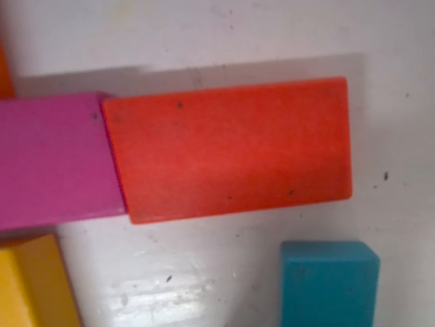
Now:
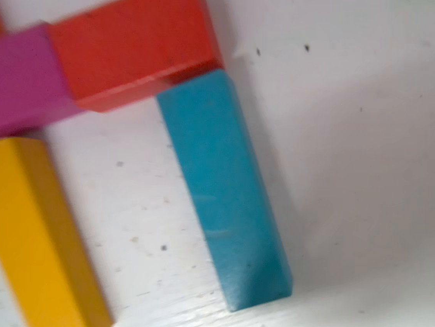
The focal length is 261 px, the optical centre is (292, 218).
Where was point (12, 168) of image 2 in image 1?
[9, 292]
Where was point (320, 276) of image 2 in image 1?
out of view
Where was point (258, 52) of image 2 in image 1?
[385, 177]
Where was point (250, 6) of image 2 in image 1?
[390, 120]
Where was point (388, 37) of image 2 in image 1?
out of view
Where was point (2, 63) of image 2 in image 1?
[14, 141]
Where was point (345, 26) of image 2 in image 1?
out of view
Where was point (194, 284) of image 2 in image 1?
out of view
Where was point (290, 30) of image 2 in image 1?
[432, 159]
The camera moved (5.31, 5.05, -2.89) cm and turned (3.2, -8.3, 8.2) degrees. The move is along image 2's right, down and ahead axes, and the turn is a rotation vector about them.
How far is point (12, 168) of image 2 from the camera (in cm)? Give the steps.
In image 1: (9, 292)
Lens distortion: small, but non-square pixels can throw off triangulation
Depth by eye ≈ 10.5 cm
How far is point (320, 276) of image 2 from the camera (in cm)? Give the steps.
In image 1: out of view, so can't triangulate
Depth by eye ≈ 12.3 cm
